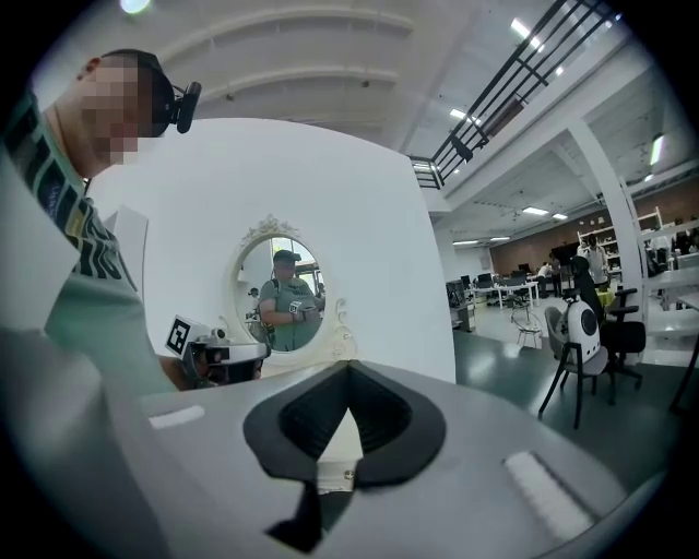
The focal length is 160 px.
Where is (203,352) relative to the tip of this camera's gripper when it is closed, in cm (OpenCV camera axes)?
(-22.8, 6.6, 9.3)

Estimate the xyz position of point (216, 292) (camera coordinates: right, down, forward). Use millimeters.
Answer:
(-630, 65, 656)

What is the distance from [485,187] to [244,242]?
2959mm

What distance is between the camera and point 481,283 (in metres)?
4.601

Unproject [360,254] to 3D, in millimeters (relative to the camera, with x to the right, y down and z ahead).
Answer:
(53, -113, 787)

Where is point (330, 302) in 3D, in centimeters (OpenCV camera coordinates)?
(-8.8, 11.0, 72.7)

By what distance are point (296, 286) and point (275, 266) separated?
0.468 feet

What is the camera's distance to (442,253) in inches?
141.70

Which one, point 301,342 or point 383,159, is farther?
point 383,159

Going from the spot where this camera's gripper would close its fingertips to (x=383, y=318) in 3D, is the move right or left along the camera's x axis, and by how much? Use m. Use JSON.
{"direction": "right", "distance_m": 0.169}

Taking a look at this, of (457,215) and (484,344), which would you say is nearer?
(484,344)

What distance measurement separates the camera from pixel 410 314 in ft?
2.608

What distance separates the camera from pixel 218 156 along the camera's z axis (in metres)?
0.728

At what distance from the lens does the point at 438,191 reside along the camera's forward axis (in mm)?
2695

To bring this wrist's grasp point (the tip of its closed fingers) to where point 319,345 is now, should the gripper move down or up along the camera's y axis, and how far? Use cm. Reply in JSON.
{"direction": "down", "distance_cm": 24.8}

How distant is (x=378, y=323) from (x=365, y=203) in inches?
24.50

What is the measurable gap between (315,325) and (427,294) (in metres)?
0.599

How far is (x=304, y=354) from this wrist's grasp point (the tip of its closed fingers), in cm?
68.5

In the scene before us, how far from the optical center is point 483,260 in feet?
15.746

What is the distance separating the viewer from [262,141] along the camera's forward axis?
796mm

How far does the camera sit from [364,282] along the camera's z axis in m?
0.771

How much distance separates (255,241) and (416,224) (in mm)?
861

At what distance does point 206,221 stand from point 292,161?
57.3 centimetres

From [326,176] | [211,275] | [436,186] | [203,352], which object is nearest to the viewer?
[203,352]

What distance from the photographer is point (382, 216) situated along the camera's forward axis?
0.843 meters

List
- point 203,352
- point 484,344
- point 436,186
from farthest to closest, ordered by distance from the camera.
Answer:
point 436,186
point 484,344
point 203,352

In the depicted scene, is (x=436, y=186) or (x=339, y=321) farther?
(x=436, y=186)
